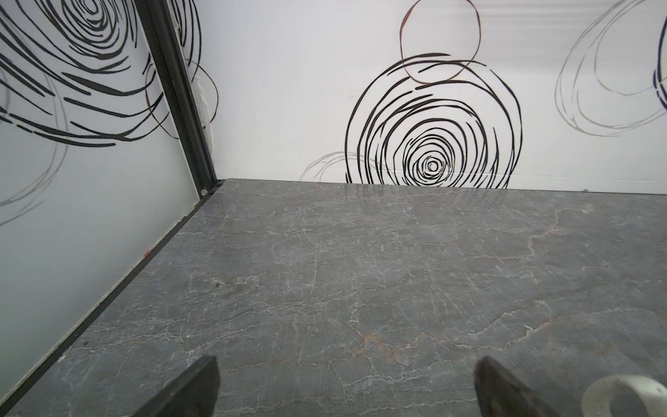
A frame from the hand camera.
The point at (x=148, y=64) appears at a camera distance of 0.416 m.
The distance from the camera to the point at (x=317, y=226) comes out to 0.377 m.
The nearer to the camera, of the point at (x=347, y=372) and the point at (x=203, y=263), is the point at (x=347, y=372).
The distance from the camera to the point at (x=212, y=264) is 0.322 m.
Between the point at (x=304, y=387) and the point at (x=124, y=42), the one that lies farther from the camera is the point at (x=124, y=42).
